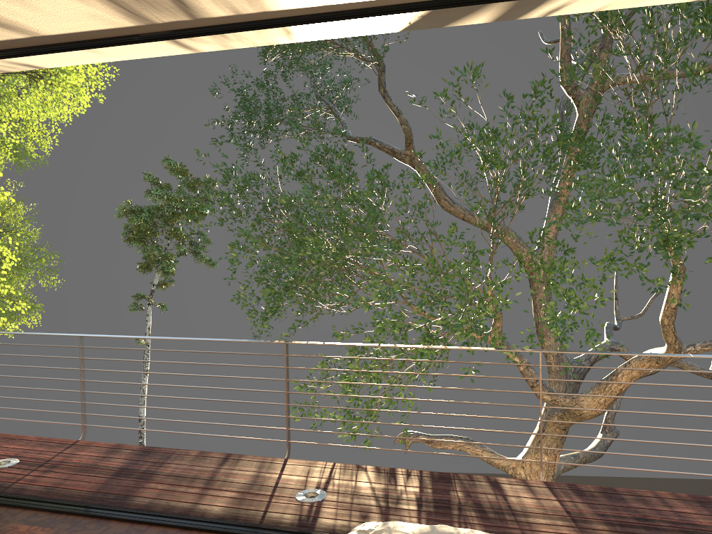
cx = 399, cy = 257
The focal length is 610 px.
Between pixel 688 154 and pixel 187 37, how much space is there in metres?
4.13

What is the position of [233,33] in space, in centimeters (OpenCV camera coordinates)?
(-86, -118, 322)

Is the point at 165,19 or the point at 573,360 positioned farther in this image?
the point at 573,360

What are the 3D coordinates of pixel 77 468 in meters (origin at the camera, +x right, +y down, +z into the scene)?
(-2.05, 1.35, 3.92)

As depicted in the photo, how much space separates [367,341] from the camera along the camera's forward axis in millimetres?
6537

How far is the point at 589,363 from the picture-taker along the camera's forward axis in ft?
38.2

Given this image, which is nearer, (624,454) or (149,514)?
(149,514)

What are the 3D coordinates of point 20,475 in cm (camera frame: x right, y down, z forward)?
(-235, 136, 382)

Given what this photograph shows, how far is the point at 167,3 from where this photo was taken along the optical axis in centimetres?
247

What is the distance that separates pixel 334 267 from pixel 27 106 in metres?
5.61

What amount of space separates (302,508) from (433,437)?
8.86 metres

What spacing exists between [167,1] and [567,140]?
5163 mm

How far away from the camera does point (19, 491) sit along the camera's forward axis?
3.58m

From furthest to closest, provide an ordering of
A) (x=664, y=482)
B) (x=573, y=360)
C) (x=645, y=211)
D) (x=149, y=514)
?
(x=664, y=482)
(x=573, y=360)
(x=645, y=211)
(x=149, y=514)

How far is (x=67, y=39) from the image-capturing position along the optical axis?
10.2 feet

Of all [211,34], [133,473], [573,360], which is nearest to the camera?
[211,34]

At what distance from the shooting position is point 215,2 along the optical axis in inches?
98.5

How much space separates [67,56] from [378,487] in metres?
3.15

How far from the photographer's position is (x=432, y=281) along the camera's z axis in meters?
7.58

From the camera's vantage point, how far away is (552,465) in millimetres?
11158

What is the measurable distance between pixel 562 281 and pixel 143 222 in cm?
1927

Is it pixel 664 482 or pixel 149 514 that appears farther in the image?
pixel 664 482

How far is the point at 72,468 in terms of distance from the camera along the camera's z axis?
3935 millimetres
